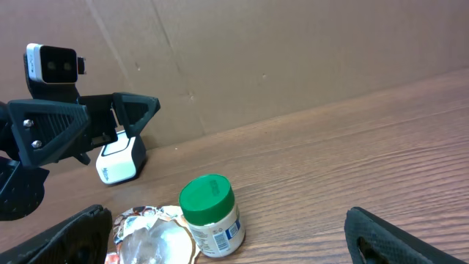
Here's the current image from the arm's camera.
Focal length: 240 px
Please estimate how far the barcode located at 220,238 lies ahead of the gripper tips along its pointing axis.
13.1 cm.

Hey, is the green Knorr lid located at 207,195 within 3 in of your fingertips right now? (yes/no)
No.

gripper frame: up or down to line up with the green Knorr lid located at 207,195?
Down.

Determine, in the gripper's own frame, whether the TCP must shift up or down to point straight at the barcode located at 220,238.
Down.

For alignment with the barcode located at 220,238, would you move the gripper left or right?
Left.

